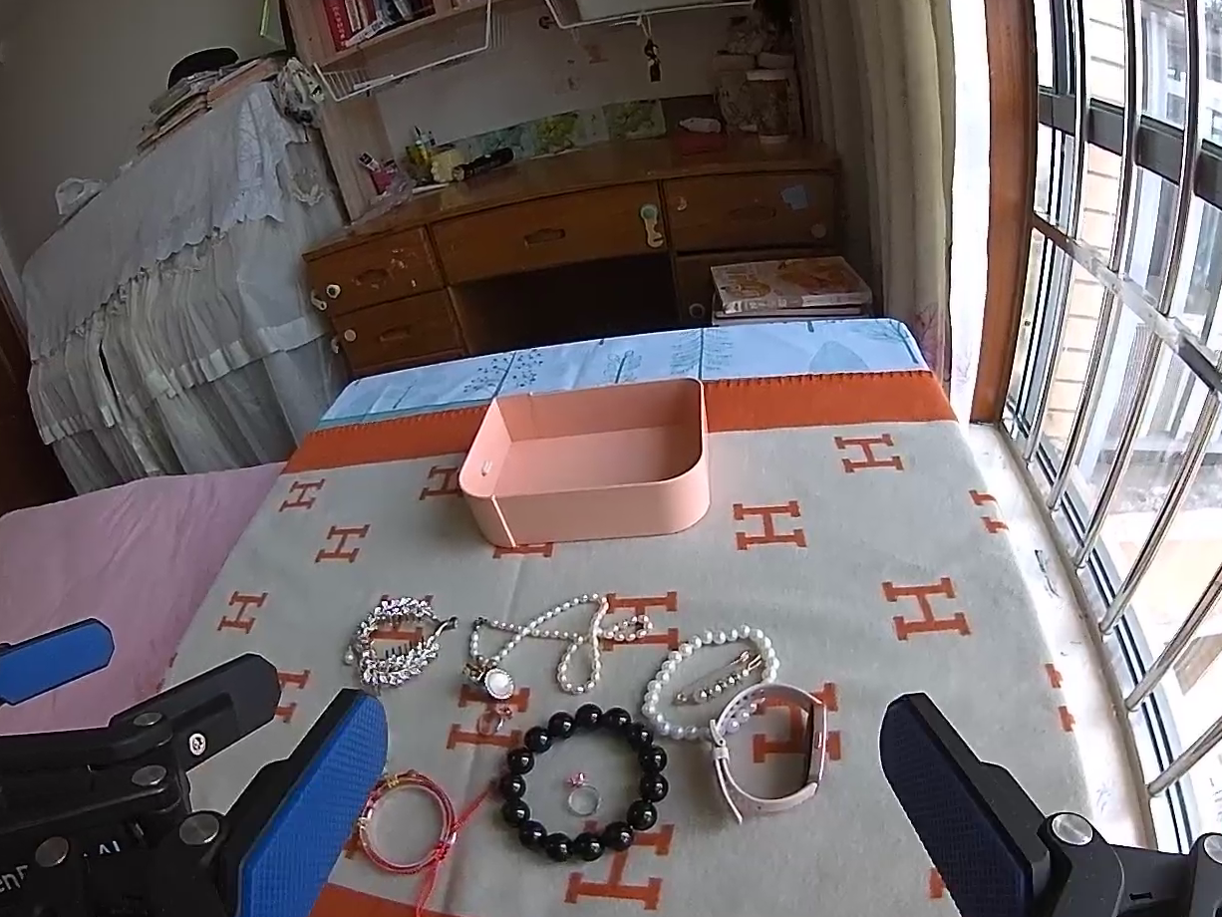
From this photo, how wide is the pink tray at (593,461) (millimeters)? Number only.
198
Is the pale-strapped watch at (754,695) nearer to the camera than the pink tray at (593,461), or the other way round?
pale-strapped watch
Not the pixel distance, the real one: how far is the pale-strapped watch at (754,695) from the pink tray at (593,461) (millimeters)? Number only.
259
